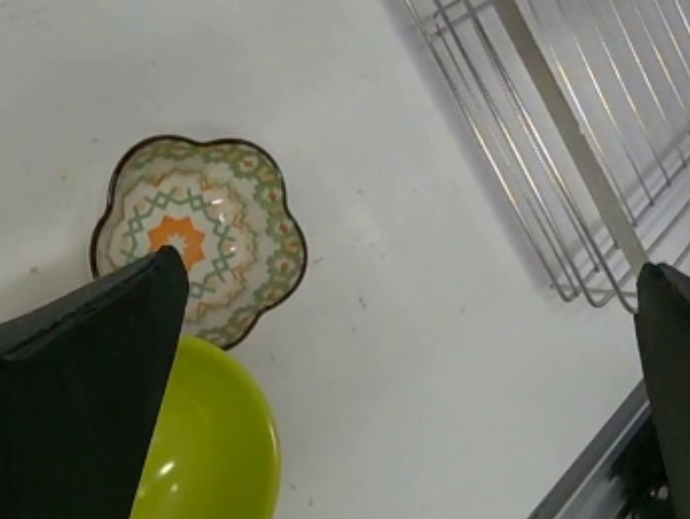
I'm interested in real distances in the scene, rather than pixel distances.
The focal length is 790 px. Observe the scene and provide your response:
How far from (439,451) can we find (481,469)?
37 millimetres

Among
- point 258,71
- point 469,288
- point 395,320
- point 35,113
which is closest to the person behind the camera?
point 35,113

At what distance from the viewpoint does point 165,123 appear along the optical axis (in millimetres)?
396

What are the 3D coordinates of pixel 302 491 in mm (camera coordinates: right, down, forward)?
(-20, 118, 421)

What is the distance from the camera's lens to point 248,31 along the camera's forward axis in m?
0.423

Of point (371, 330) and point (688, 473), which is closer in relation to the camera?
point (688, 473)

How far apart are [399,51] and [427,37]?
0.077 ft

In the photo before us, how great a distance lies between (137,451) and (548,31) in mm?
495

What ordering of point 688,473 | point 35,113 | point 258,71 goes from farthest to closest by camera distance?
point 258,71 > point 35,113 > point 688,473

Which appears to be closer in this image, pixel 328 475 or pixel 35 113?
pixel 35 113

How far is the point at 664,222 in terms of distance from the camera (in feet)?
2.000

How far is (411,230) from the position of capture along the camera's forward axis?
472 millimetres

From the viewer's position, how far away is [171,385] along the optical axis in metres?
0.337

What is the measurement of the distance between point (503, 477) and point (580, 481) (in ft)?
0.231

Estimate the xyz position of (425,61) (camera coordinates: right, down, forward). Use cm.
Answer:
(5.1, -12.5, 48.8)

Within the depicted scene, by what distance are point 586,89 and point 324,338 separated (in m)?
0.289

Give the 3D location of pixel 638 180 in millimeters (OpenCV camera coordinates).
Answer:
(231, -62, 595)

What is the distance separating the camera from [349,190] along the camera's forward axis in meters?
0.450

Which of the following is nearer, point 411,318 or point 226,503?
point 226,503

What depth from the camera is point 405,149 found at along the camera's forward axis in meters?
0.474

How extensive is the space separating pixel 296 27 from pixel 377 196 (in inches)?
4.19

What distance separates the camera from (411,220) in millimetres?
472

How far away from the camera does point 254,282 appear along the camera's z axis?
394mm
